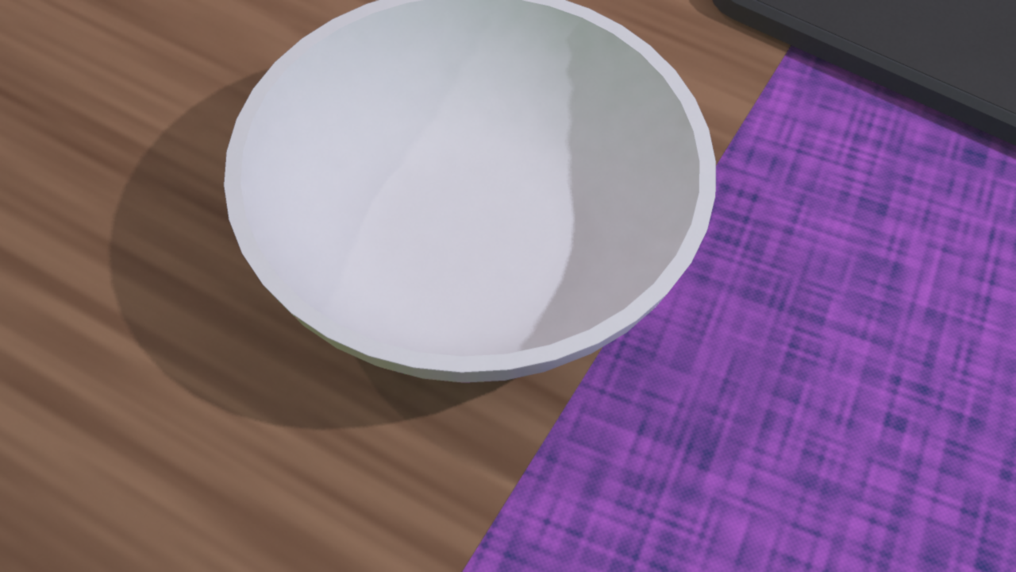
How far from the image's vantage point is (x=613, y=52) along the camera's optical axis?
239mm

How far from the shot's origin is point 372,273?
0.234 m

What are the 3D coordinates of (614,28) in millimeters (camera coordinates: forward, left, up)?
(237, -22, 52)

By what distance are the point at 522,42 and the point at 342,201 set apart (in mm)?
51

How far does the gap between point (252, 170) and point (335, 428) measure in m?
0.052

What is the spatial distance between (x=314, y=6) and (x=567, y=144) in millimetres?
77

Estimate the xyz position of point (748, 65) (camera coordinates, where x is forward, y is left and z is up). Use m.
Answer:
(0.271, -0.056, 0.051)

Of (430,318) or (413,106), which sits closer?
(430,318)

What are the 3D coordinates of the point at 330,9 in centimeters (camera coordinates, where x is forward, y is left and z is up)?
(28.0, 4.3, 6.7)

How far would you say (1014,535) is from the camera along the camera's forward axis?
21.1 cm

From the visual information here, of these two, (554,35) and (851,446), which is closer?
(851,446)

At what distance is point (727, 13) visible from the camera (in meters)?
0.277

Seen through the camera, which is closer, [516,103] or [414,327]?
[414,327]

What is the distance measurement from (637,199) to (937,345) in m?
0.066

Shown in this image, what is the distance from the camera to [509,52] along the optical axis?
0.249 meters

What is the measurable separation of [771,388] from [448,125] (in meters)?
0.088

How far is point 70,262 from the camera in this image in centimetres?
23.9

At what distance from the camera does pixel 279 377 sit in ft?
0.740

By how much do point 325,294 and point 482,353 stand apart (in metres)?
0.032

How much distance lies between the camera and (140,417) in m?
0.220

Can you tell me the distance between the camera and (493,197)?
0.803ft
